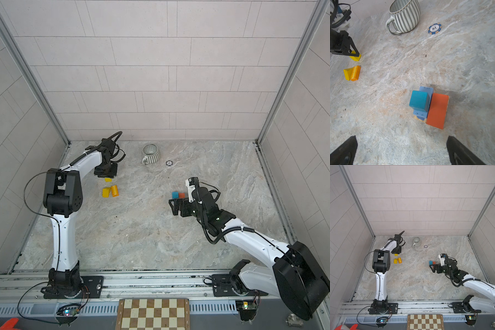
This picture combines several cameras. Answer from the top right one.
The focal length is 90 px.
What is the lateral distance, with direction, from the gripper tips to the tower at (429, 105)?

5.8 cm to the right, approximately.

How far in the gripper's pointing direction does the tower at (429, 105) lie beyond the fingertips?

Something like 8.9 cm.

